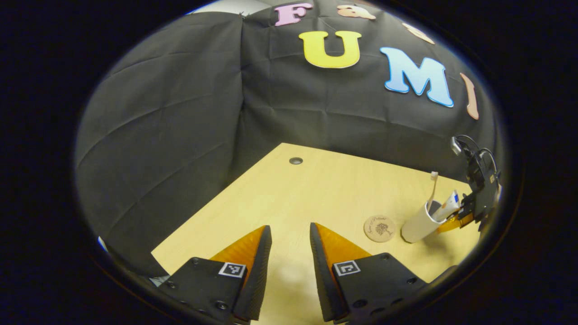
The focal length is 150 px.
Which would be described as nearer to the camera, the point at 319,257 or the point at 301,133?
the point at 319,257

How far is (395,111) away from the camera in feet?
1.74

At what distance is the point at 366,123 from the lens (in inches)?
25.03

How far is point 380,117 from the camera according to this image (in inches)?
23.03

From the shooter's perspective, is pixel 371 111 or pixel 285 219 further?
pixel 371 111

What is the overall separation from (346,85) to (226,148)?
887 millimetres

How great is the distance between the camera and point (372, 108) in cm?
58.5

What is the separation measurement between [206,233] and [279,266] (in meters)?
0.23

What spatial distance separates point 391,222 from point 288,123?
2.529 feet

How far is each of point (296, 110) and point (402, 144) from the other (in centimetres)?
63.1

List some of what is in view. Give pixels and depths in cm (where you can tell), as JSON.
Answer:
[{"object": "light wooden table", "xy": [289, 194], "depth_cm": 48.6}, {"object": "coaster", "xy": [379, 228], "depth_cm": 32.5}, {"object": "cup", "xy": [417, 223]}]

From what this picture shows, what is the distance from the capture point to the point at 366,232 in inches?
12.73

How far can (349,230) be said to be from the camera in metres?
0.34

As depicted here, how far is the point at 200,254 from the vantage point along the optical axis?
9.84 inches

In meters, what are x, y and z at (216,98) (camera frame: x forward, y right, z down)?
(0.726, -0.452, -0.481)

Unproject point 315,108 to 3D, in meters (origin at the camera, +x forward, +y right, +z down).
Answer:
(0.721, 0.144, -0.356)

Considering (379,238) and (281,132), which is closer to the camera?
(379,238)

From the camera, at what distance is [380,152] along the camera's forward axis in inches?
25.97
